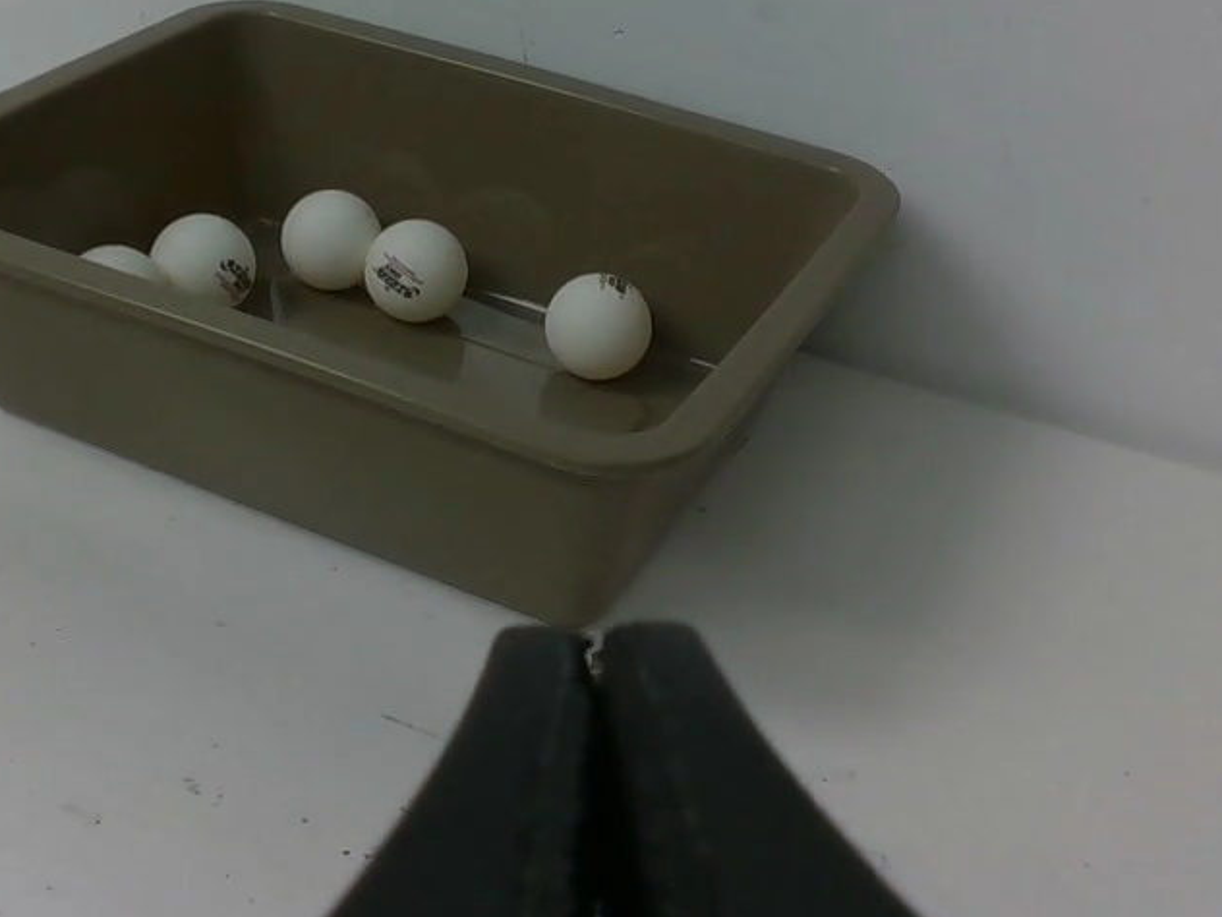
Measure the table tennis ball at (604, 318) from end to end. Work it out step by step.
Real size ≈ 4.0 cm
Opposite edges: (560, 363), (635, 288)
Apparent size = √((635 - 560)² + (363 - 288)²) = 106 px
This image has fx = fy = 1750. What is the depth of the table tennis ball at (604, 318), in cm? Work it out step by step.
Depth = focal length · real size / apparent size = 1750 · 4.0 / 106 = 66.0 cm
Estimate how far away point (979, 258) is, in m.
0.66
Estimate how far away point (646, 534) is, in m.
0.52
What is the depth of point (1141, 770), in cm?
50.9
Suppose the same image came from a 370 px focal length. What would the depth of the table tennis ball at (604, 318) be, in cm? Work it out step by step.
Depth = focal length · real size / apparent size = 370 · 4.0 / 106 = 14.0 cm
